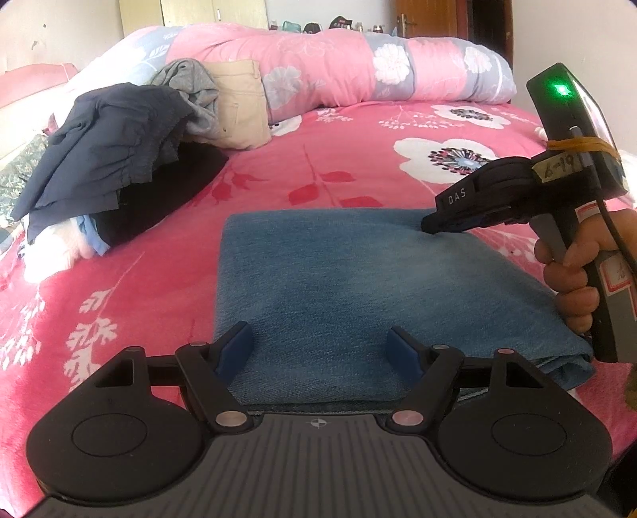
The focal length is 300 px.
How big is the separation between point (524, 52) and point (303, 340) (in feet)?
7.490

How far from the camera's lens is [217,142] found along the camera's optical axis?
1.868 ft

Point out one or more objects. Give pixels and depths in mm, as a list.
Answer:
- folded blue denim garment [358, 287]: 183 mm
- rolled pink floral quilt [358, 68]: 659 mm

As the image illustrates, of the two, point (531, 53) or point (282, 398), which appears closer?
point (282, 398)

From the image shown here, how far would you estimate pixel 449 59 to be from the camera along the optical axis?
27.36 inches

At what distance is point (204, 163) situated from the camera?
50.4 centimetres

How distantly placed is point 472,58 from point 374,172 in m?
0.715

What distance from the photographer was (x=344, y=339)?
0.506ft

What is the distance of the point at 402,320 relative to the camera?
16.0cm

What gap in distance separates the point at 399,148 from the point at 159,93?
0.436 metres

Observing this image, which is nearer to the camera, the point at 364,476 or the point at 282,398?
the point at 364,476

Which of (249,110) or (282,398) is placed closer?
(282,398)

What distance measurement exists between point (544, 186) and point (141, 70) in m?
0.887

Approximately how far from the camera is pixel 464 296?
0.170m

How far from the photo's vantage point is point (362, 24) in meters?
2.058

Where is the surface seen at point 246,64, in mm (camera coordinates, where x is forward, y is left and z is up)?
(586, 178, 485)

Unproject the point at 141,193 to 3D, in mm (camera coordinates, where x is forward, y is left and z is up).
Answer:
(374, 265, 104)

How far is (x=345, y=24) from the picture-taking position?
1943 millimetres
